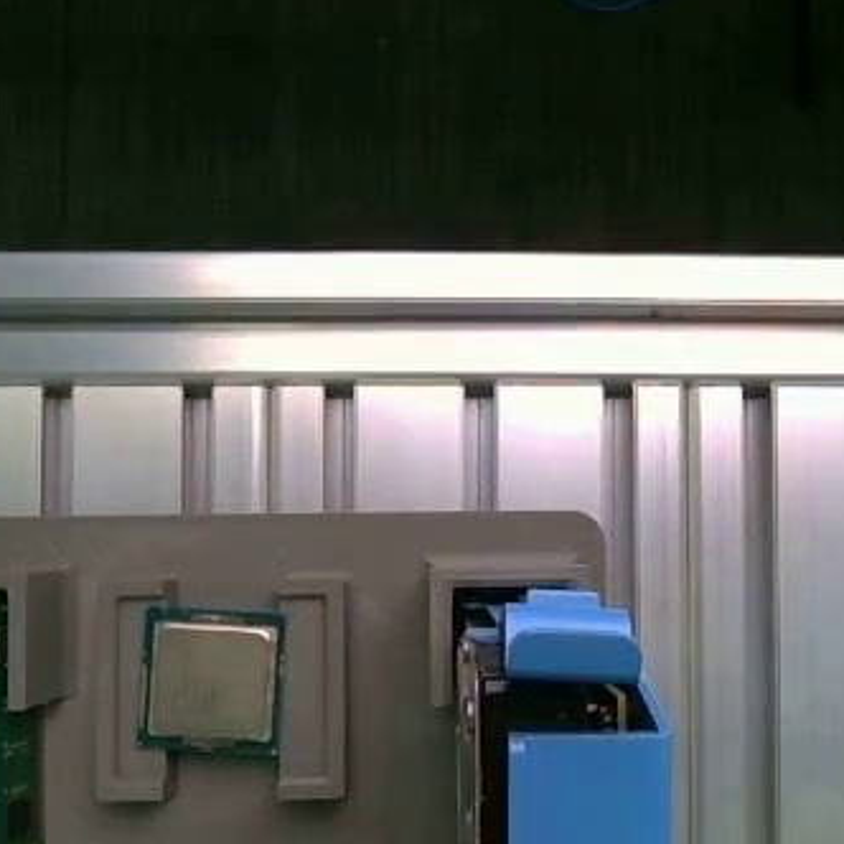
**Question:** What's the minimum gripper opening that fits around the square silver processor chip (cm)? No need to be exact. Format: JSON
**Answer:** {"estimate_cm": 3}

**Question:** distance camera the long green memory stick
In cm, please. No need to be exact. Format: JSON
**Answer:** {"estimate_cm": 25}

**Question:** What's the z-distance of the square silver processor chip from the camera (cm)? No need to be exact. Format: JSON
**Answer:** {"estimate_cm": 26}

